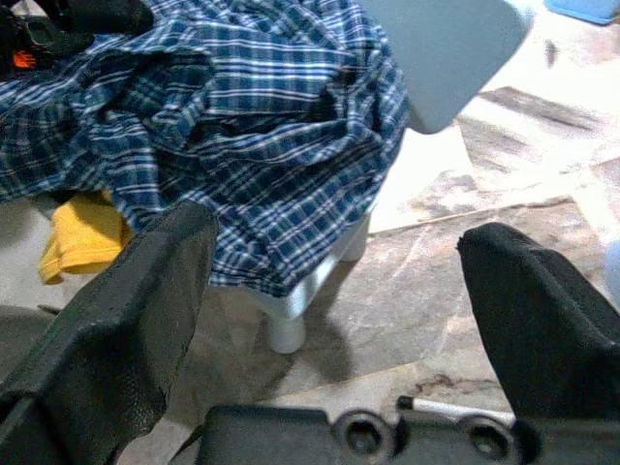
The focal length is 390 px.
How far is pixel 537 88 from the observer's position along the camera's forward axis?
1.057m

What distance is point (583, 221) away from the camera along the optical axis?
92.1 centimetres

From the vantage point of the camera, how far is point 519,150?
98.0 centimetres

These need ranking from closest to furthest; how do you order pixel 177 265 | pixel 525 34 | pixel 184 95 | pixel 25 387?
pixel 25 387, pixel 177 265, pixel 184 95, pixel 525 34

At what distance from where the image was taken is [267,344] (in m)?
0.765

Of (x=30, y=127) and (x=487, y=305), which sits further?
(x=30, y=127)

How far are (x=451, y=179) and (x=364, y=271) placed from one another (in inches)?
12.61

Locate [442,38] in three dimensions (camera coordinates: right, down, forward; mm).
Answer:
(131, -189, 389)

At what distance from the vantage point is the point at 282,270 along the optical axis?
26.6cm

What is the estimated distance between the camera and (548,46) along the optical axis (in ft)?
3.658

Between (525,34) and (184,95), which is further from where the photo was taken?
(525,34)

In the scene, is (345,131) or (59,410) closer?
(59,410)

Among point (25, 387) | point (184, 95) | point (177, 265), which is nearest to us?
point (25, 387)

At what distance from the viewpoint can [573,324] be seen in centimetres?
6.3

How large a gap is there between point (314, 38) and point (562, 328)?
0.280m

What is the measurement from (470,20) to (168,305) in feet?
1.306

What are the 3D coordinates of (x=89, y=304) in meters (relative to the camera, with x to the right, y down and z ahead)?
(-0.034, 0.012, 0.060)

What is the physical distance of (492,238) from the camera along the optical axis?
0.090 meters

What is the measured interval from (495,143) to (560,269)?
1023 millimetres

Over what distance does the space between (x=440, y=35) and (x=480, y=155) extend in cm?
64.6

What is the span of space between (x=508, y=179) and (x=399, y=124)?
758 mm

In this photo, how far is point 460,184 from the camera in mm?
929

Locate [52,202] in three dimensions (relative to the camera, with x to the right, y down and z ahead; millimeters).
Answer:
(-191, -19, 290)
